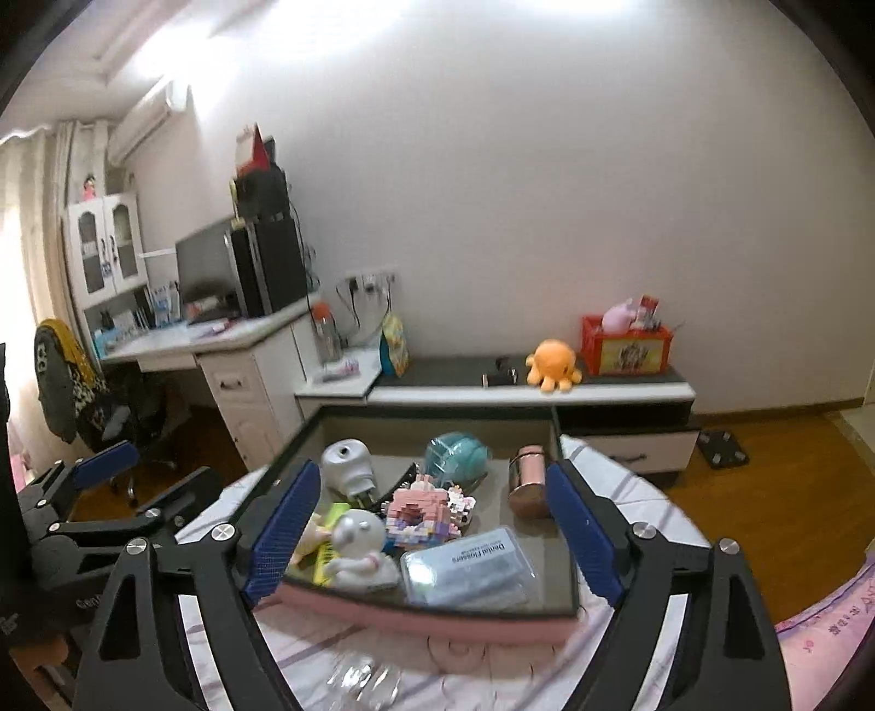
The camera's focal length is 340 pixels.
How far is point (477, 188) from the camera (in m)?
1.130
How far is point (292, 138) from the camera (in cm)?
114.3
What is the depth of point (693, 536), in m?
0.211
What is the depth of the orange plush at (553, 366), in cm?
114.0
